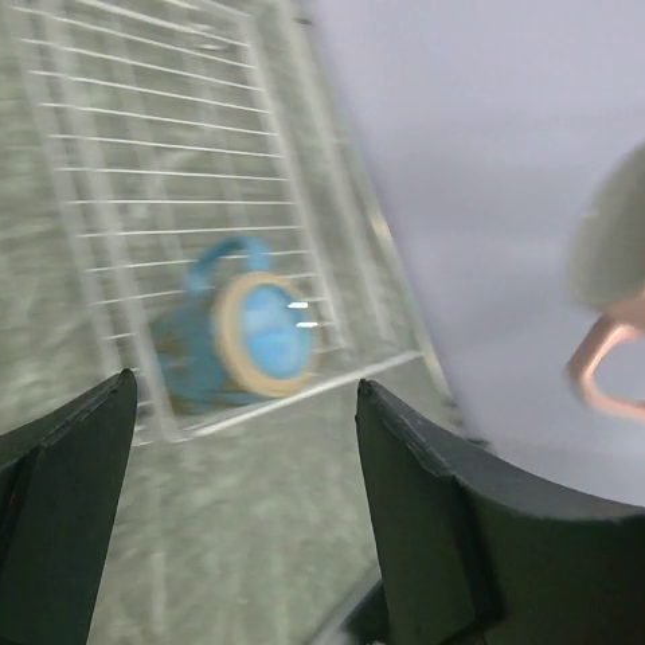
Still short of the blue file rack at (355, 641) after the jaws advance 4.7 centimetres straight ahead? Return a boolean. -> Not in frame.
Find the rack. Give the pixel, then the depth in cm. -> (175, 175), 52 centimetres
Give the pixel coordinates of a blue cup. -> (243, 343)
